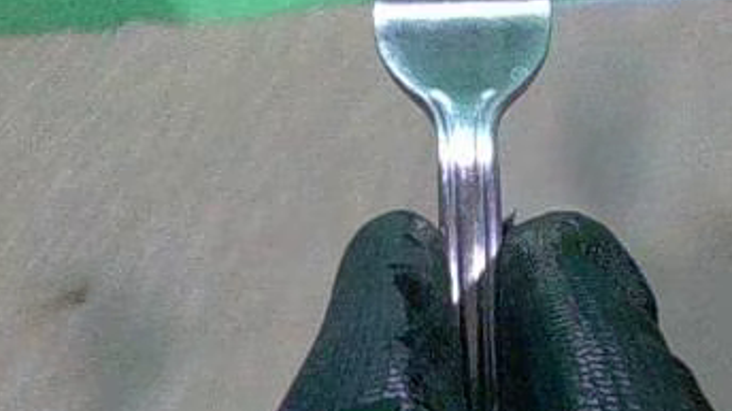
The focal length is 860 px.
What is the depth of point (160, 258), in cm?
29.2
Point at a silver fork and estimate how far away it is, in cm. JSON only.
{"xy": [462, 5], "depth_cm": 11.6}
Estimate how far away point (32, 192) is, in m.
0.336
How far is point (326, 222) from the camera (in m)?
0.289
